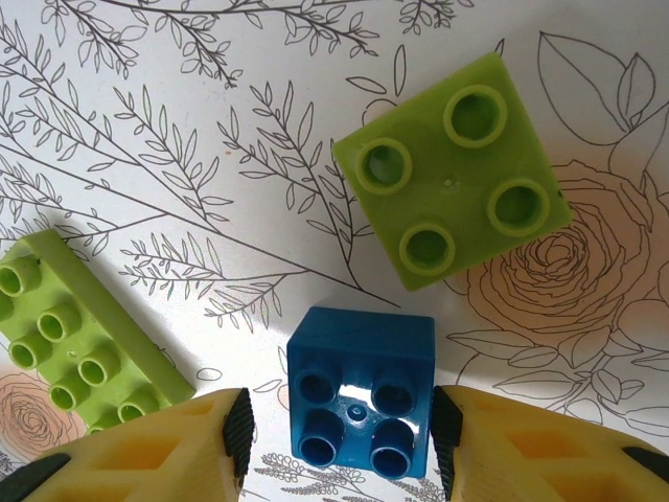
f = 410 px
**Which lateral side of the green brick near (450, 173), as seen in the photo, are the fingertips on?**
Left.

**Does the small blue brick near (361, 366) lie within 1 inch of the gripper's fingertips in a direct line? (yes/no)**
Yes.

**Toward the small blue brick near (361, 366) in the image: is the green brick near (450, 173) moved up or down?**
Down.

